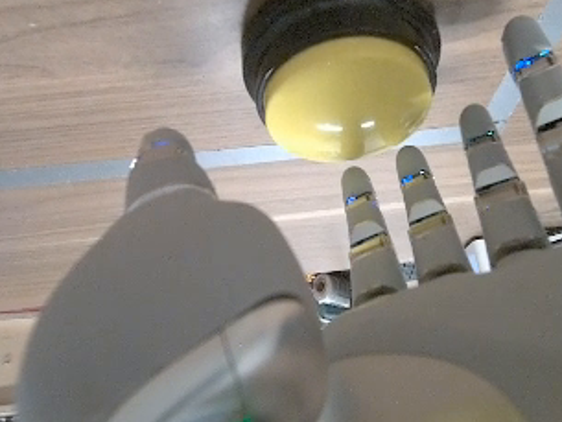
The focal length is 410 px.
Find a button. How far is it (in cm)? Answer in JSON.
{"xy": [345, 74], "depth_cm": 14.9}
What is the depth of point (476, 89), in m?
0.221
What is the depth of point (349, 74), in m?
0.149
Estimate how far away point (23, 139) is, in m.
0.208
